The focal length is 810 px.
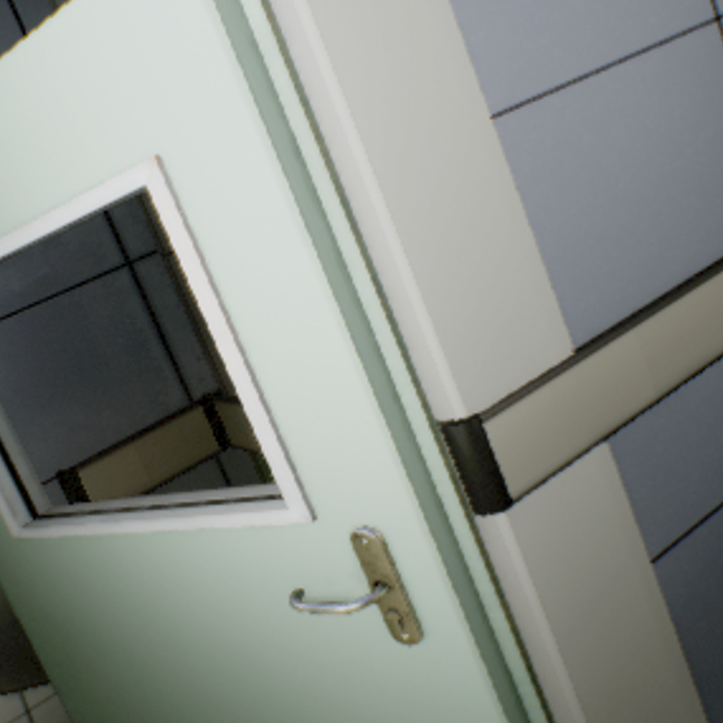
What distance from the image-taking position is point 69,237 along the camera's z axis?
2341mm

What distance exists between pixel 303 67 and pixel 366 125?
151mm

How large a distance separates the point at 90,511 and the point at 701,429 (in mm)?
1392

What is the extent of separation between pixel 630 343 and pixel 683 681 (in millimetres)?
720

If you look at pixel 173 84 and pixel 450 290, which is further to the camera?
pixel 450 290

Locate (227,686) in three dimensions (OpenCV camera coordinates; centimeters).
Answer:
(-30, 71, 179)

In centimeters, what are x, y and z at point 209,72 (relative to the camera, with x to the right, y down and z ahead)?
(-23, -43, 116)

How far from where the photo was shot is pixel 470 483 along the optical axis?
4.96ft

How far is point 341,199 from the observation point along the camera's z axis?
4.01 ft

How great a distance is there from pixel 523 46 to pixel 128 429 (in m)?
1.56

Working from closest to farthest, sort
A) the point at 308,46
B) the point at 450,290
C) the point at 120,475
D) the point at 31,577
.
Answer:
the point at 308,46 → the point at 450,290 → the point at 31,577 → the point at 120,475

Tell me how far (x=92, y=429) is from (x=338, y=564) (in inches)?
48.2

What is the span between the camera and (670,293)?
1.76 metres

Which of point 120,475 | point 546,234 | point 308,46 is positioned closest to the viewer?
point 308,46

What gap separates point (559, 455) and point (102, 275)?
1.48 m

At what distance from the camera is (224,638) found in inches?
67.6

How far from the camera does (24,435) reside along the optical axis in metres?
2.28

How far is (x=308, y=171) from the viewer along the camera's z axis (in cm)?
122

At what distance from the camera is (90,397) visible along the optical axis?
2.38 meters

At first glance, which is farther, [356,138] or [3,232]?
[3,232]

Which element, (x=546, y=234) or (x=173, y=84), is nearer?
(x=173, y=84)

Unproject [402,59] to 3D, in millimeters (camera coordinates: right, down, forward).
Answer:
(64, -527, 1414)

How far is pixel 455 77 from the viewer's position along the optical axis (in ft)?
4.84
